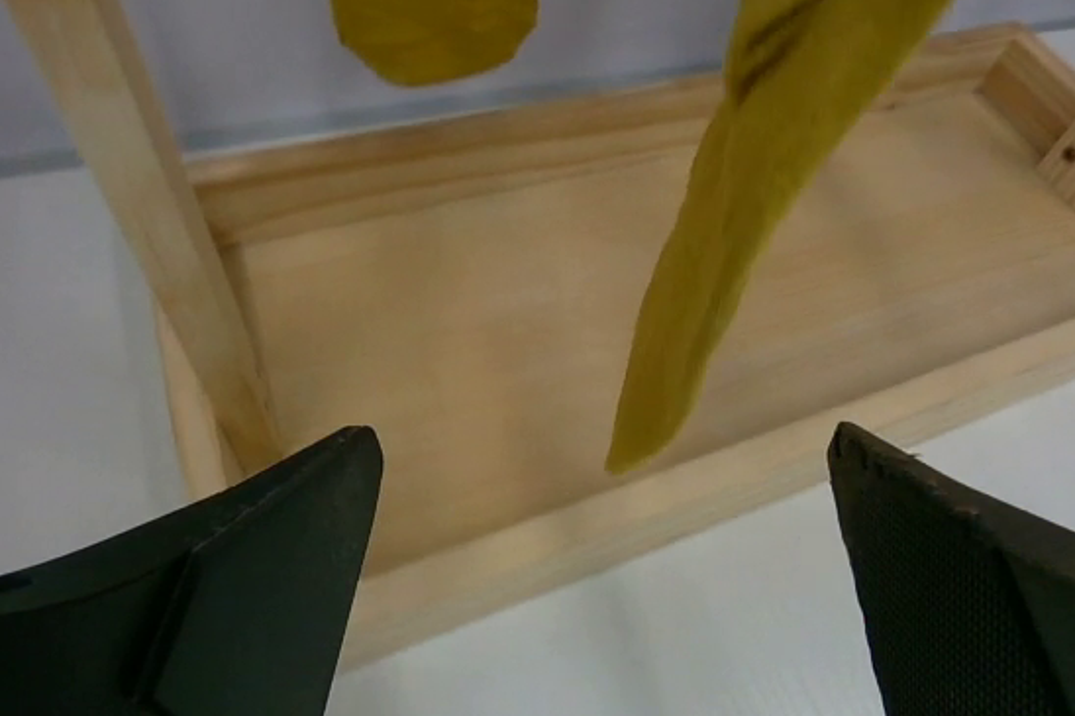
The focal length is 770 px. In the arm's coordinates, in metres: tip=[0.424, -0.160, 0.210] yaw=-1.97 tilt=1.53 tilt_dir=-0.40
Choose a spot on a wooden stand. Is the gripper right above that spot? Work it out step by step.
Wooden stand: at (430, 285)
Going straight down, the gripper lands at: (536, 687)
Offset right in the image: about -0.066 m
Offset up in the image: about 0.189 m
Image right, in the arm's axes = (cos(yaw), sin(yaw)) = (cos(-1.97), sin(-1.97)) = (-0.389, -0.921)
Image up, in the arm's axes = (-sin(yaw), cos(yaw)) = (0.921, -0.389)
Move = offset right * image right + offset up * image up = -0.066 * (-0.389, -0.921) + 0.189 * (0.921, -0.389) = (0.200, -0.013) m
New position = tip + move = (0.424, -0.160) + (0.200, -0.013) = (0.624, -0.173) m
Length of the move = sqrt(0.200^2 + (-0.013)^2) = 0.200 m
Lined up (within 0.02 m)? 0.200 >= 0.02, so no
